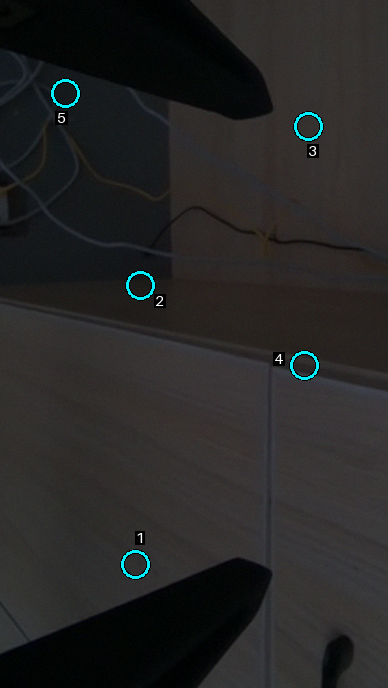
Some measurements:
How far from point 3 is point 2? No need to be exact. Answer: 394 millimeters
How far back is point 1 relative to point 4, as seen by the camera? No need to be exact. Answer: 170 millimeters
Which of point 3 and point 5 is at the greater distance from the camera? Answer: point 5
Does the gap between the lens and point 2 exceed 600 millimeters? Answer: yep
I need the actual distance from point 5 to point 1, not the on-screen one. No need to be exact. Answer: 874 millimeters
